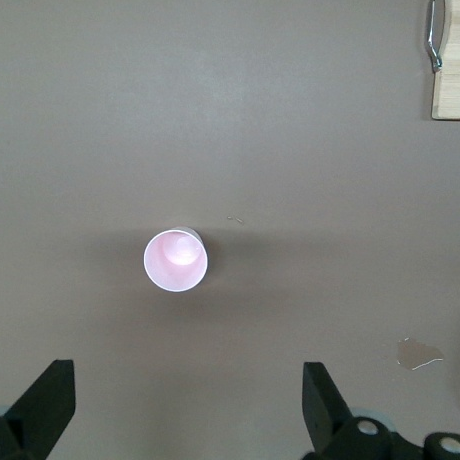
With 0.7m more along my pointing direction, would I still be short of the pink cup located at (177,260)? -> no
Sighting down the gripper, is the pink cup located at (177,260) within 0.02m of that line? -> no
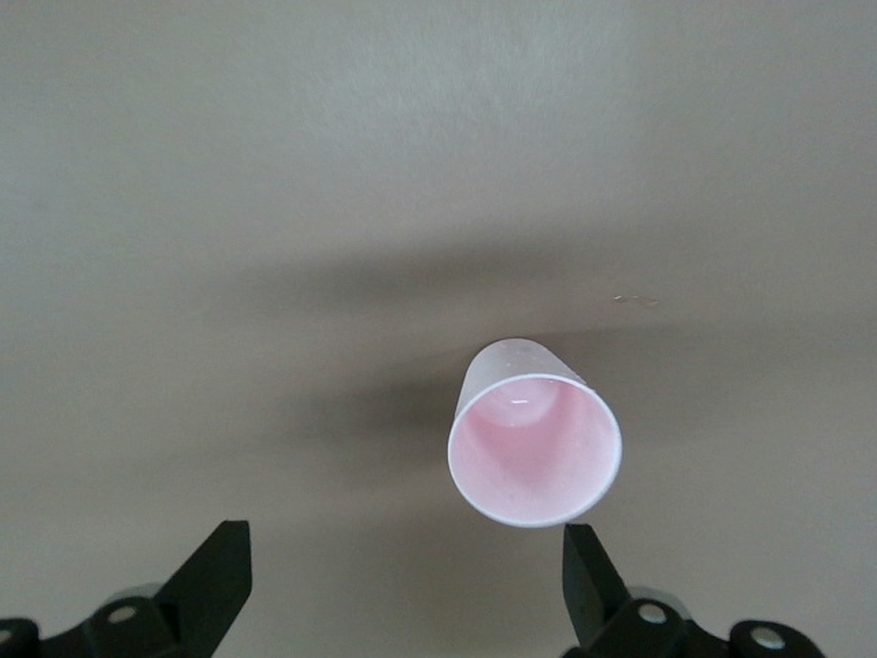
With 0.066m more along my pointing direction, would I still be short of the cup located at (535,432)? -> yes
